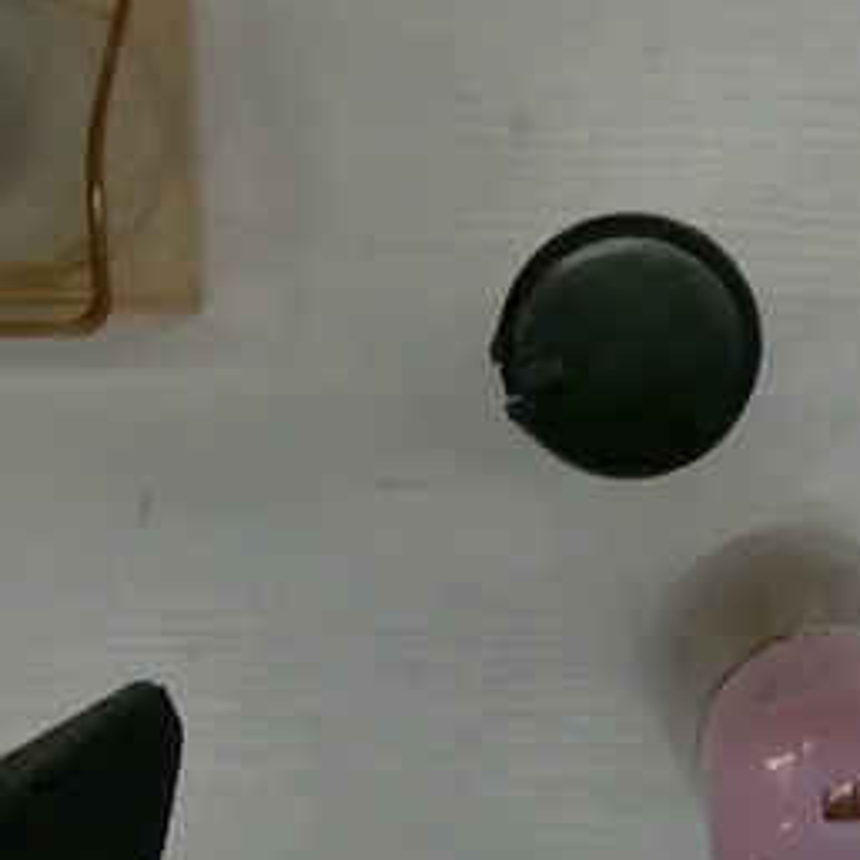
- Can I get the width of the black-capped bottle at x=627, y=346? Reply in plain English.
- I'd put it at 41mm.
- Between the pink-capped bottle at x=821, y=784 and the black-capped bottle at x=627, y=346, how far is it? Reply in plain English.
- Close to 75mm.
